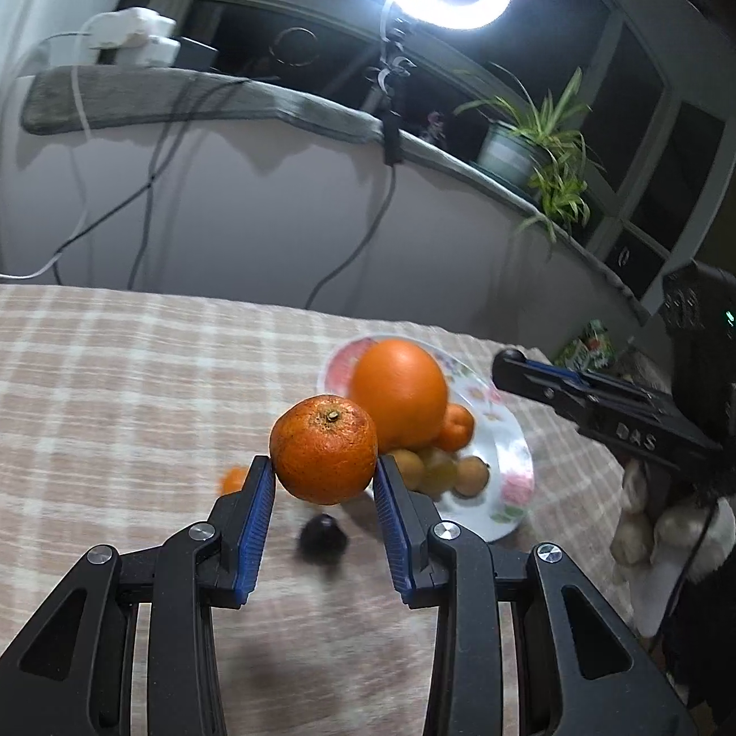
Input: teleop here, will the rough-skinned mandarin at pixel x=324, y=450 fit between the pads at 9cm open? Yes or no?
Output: Yes.
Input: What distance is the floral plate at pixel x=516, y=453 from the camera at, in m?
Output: Somewhere near 0.243m.
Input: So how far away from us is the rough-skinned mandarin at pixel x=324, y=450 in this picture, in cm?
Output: Somewhere near 10.8cm.
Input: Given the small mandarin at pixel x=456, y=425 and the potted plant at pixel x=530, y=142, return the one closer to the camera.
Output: The small mandarin is the nearer one.
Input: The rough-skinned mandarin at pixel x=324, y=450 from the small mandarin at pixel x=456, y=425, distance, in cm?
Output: Just about 15.2cm.
